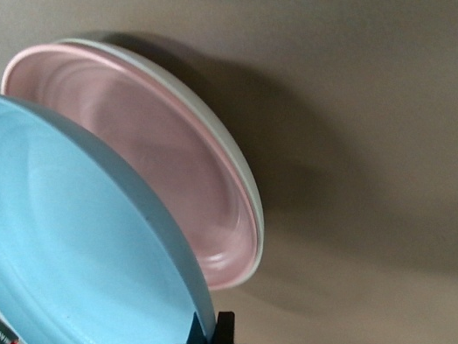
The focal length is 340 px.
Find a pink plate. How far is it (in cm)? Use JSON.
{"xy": [157, 159], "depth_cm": 22.5}
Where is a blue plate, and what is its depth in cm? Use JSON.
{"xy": [70, 248], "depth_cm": 20.0}
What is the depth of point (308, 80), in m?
0.155
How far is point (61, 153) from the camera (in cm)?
15.6
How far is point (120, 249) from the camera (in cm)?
17.6
